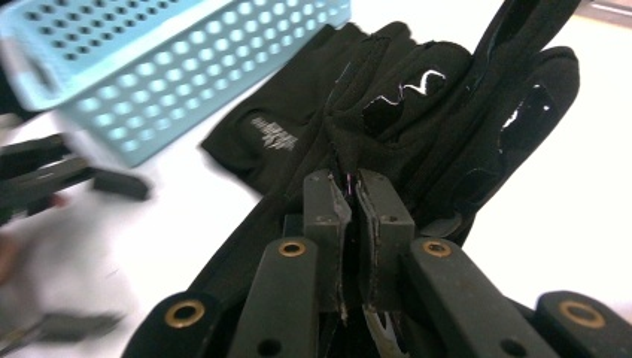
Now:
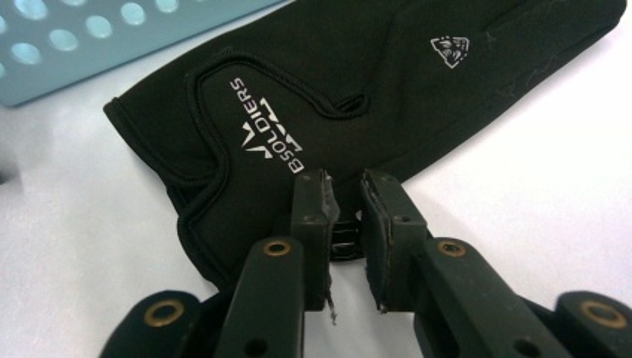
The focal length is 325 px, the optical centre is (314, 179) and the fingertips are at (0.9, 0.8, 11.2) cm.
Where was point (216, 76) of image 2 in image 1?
[246, 119]
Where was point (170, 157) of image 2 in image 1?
[233, 160]
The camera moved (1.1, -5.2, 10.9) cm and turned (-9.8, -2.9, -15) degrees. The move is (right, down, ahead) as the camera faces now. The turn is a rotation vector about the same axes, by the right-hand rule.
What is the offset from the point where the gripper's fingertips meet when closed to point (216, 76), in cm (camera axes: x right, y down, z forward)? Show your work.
Match in image 1: (246, 119)
Lens distortion: small
Corrected for the turn = (246, 119) rotated by (9.8, 2.9, 15) degrees = (286, 46)
Shift in x = 286 - 216 = 70 px
Pixels from centre = 286 - 314 = -28 px
Depth = (focal length * move right - pixels from centre * move ahead) / shift = (325 * 1.1 - (-28) * 10.9) / 70 = (357.5 - (-305.2)) / 70 = 662.7 / 70 = 9.5 cm
Right of the camera = (x - centre x) * depth / focal length = (216 - 314) * 9.5 / 325 = -2.9 cm
Down from the camera = (y - centre y) * depth / focal length = (76 - 179) * 9.5 / 325 = -3.0 cm
Offset = (right, down, depth) - fingertips = (-2.9, -3.0, 9.5) - (0.9, 0.8, 11.2) = (-3.8, -3.8, -1.7) cm
Is that point where the fingertips would close? no
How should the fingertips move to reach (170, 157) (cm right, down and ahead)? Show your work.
Match in image 1: (233, 160)
Lens distortion: small
Corrected for the turn = (233, 160) rotated by (9.8, 2.9, 15) degrees = (263, 85)
Shift in x = 263 - 170 = 93 px
Pixels from centre = 263 - 314 = -51 px
Depth = (focal length * move right - pixels from centre * move ahead) / shift = (325 * 1.1 - (-51) * 10.9) / 93 = (357.5 - (-555.9)) / 93 = 913.4 / 93 = 9.8 cm
Right of the camera = (x - centre x) * depth / focal length = (170 - 314) * 9.8 / 325 = -4.3 cm
Down from the camera = (y - centre y) * depth / focal length = (157 - 179) * 9.8 / 325 = -0.7 cm
Offset = (right, down, depth) - fingertips = (-4.3, -0.7, 9.8) - (0.9, 0.8, 11.2) = (-5.2, -1.5, -1.4) cm
Is that point where the fingertips would close? no
